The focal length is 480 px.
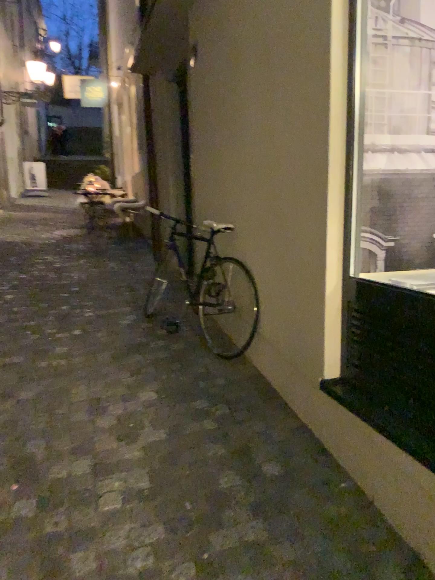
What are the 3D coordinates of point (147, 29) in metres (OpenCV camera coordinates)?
(-0.66, -2.40, 4.54)

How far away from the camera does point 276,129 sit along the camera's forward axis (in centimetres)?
234

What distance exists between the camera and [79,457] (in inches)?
84.4

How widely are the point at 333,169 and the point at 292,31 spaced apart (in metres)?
0.71

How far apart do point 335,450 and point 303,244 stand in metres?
0.89

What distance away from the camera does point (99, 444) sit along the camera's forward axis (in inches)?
88.3

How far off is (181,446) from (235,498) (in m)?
0.43

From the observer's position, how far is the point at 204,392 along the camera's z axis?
272 cm

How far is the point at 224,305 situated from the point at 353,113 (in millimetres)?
1572

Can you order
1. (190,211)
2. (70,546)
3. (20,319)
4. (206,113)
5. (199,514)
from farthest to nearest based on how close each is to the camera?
1. (190,211)
2. (20,319)
3. (206,113)
4. (199,514)
5. (70,546)

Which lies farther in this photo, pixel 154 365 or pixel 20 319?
pixel 20 319

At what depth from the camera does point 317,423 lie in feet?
7.11

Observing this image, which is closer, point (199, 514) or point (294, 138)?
point (199, 514)

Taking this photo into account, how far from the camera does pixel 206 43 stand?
345cm

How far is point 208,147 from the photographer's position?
138 inches

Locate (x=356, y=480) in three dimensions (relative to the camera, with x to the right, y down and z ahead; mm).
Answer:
(540, 764, 1865)

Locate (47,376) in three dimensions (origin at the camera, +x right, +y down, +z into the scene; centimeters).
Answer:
(-103, 57, 294)

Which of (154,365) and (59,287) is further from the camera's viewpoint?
(59,287)

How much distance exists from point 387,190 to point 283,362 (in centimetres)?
99

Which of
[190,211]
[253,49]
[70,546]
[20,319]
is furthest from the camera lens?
[190,211]

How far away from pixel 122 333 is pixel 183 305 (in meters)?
0.57

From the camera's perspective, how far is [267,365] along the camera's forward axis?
2693mm

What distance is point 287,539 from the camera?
165 cm
